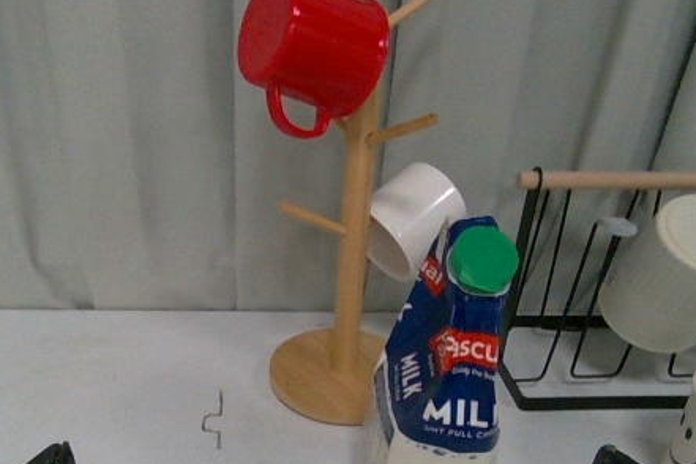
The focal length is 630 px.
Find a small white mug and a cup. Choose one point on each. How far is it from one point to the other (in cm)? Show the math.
Small white mug: pixel (412, 205), depth ≈ 45.9 cm
Cup: pixel (314, 43), depth ≈ 35.2 cm
Gap across the image ≈ 10.8 cm
Depth gap = 45.9 - 35.2 = 10.7 cm
Straight-line distance = sqrt(gap across the image^2 + depth gap^2) = sqrt(10.8^2 + 10.7^2) = 15.2 cm
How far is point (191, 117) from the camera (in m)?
0.507
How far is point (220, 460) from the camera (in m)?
0.459
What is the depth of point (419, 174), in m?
0.475
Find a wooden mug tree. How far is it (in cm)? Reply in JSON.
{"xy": [321, 370], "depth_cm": 52.8}
